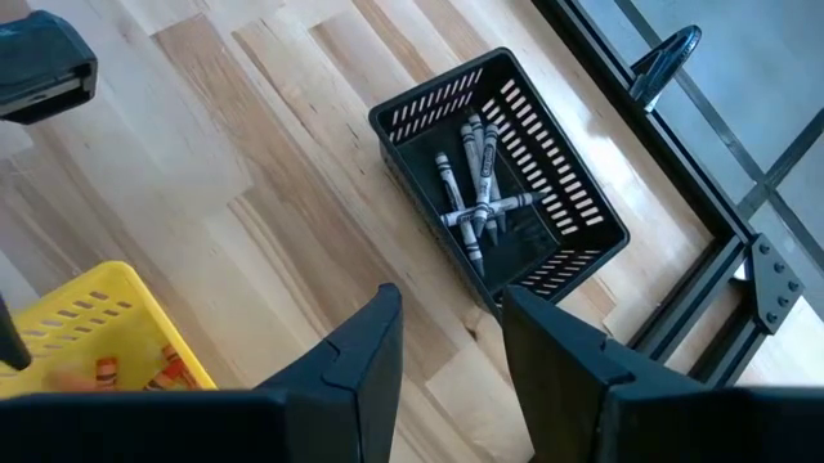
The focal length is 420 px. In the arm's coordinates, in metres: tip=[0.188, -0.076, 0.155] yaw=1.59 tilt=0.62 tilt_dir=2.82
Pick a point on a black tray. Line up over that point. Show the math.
Black tray: pixel (586, 206)
Going straight down, the gripper lands at: (373, 315)
Error right in the image: about 0.139 m
Error up in the image: about 0.074 m
Image right, in the arm's axes = (cos(yaw), sin(yaw)) = (cos(1.59), sin(1.59)) = (-0.019, 1.000)
Image up, in the arm's axes = (-sin(yaw), cos(yaw)) = (-1.000, -0.019)
Move = error right * image right + error up * image up = 0.139 * (-0.019, 1.000) + 0.074 * (-1.000, -0.019) = (-0.077, 0.138) m
Goal = tip + move = (0.188, -0.076) + (-0.077, 0.138) = (0.111, 0.062) m
Length of the move = sqrt((-0.077)^2 + 0.138^2) = 0.158 m
Already lined up (within 0.02 m)? 0.158 >= 0.02, so no
